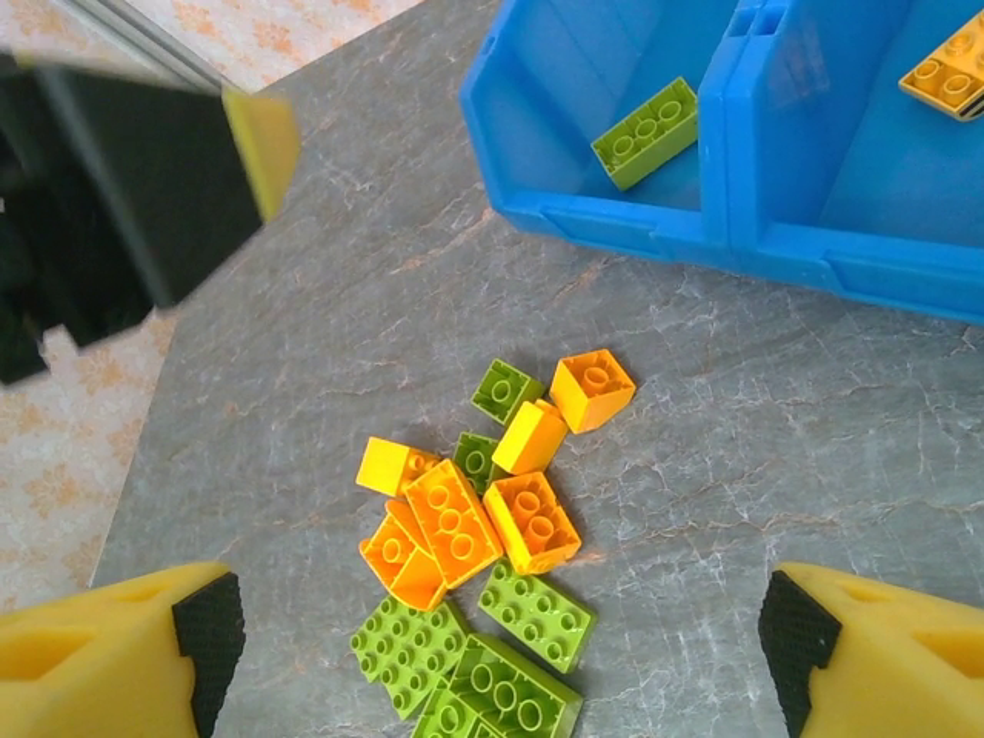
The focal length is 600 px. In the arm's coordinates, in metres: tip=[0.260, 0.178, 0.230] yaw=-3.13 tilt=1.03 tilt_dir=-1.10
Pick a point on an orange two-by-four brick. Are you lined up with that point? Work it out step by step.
Orange two-by-four brick: pixel (397, 557)
Spot straight below the gripper: (800, 618)
Error right in the image ≈ -0.197 m
Error up in the image ≈ 0.034 m
Image right, in the arm's axes = (cos(yaw), sin(yaw)) = (cos(-3.13), sin(-3.13)) = (-1.000, -0.012)
Image up, in the arm's axes = (-sin(yaw), cos(yaw)) = (0.012, -1.000)
Move = error right * image right + error up * image up = -0.197 * (-1.000, -0.012) + 0.034 * (0.012, -1.000) = (0.197, -0.032) m
Goal = tip + move = (0.260, 0.178) + (0.197, -0.032) = (0.457, 0.146) m
Distance to move = sqrt(0.197^2 + (-0.032)^2) = 0.200 m
Lined up (within 0.02 m)? 0.200 >= 0.02, so no
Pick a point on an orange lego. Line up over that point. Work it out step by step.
Orange lego: pixel (534, 529)
Spot straight below the gripper: (800, 618)
Error right in the image ≈ -0.118 m
Error up in the image ≈ 0.045 m
Image right, in the arm's axes = (cos(yaw), sin(yaw)) = (cos(-3.13), sin(-3.13)) = (-1.000, -0.012)
Image up, in the arm's axes = (-sin(yaw), cos(yaw)) = (0.012, -1.000)
Move = error right * image right + error up * image up = -0.118 * (-1.000, -0.012) + 0.045 * (0.012, -1.000) = (0.119, -0.044) m
Goal = tip + move = (0.260, 0.178) + (0.119, -0.044) = (0.379, 0.134) m
Distance to move = sqrt(0.119^2 + (-0.044)^2) = 0.127 m
Already lined up (within 0.02 m)? 0.127 >= 0.02, so no
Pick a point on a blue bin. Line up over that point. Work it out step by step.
Blue bin: pixel (821, 180)
Spot straight below the gripper: (800, 618)
Error right in the image ≈ 0.051 m
Error up in the image ≈ 0.192 m
Image right, in the arm's axes = (cos(yaw), sin(yaw)) = (cos(-3.13), sin(-3.13)) = (-1.000, -0.012)
Image up, in the arm's axes = (-sin(yaw), cos(yaw)) = (0.012, -1.000)
Move = error right * image right + error up * image up = 0.051 * (-1.000, -0.012) + 0.192 * (0.012, -1.000) = (-0.049, -0.193) m
Goal = tip + move = (0.260, 0.178) + (-0.049, -0.193) = (0.211, -0.015) m
Distance to move = sqrt((-0.049)^2 + (-0.193)^2) = 0.199 m
Already lined up (within 0.02 m)? 0.199 >= 0.02, so no
